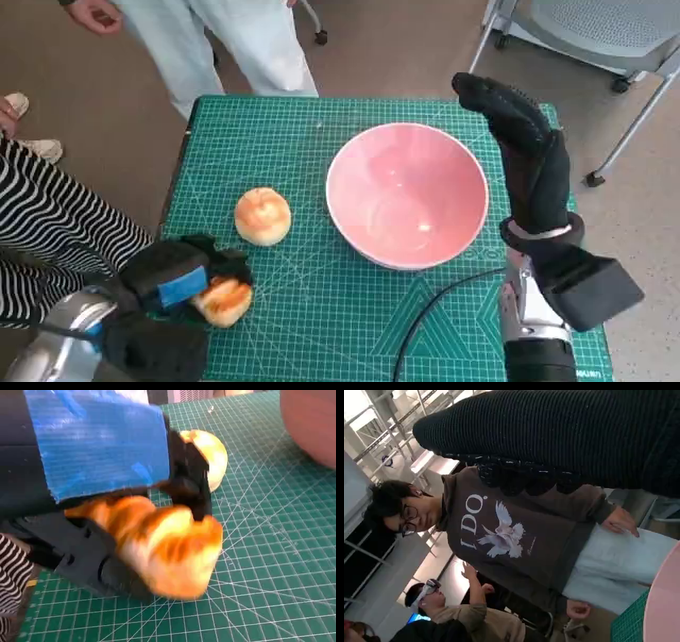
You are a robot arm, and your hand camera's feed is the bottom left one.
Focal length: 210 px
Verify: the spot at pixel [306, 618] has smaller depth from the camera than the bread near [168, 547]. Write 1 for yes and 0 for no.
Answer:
0
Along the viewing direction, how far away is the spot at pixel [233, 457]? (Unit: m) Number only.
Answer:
0.254
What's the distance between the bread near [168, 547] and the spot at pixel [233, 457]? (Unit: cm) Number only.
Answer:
18.9
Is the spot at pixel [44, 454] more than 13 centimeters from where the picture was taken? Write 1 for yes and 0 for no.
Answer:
0
